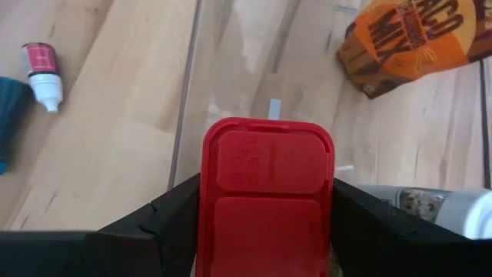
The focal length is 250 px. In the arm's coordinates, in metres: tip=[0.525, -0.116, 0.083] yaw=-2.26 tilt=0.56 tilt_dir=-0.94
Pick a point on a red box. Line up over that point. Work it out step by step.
Red box: at (269, 158)
Where the gripper would land: (268, 182)
Gap right in the image ≈ -0.005 m
Gap up in the image ≈ 0.008 m
Image right, in the arm's axes = (cos(yaw), sin(yaw)) = (cos(-2.26), sin(-2.26)) = (-0.636, -0.772)
Image up, in the arm's axes = (-sin(yaw), cos(yaw)) = (0.772, -0.636)
Move = gap right * image right + gap up * image up = -0.005 * (-0.636, -0.772) + 0.008 * (0.772, -0.636) = (0.009, -0.001) m
New position = tip + move = (0.525, -0.116) + (0.009, -0.001) = (0.534, -0.117) m
Length of the move = sqrt(0.009^2 + (-0.001)^2) = 0.009 m
Lined up to begin with (within 0.02 m)? 0.009 < 0.02, so yes
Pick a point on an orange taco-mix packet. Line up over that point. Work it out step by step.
Orange taco-mix packet: at (413, 38)
Where the gripper would land: (268, 182)
Gap right in the image ≈ 0.104 m
Gap up in the image ≈ 0.094 m
Image right, in the arm's axes = (cos(yaw), sin(yaw)) = (cos(-2.26), sin(-2.26)) = (-0.636, -0.772)
Image up, in the arm's axes = (-sin(yaw), cos(yaw)) = (0.772, -0.636)
Move = gap right * image right + gap up * image up = 0.104 * (-0.636, -0.772) + 0.094 * (0.772, -0.636) = (0.006, -0.140) m
New position = tip + move = (0.525, -0.116) + (0.006, -0.140) = (0.531, -0.256) m
Length of the move = sqrt(0.006^2 + (-0.140)^2) = 0.140 m
Lined up to begin with (within 0.02 m)? 0.140 >= 0.02, so no
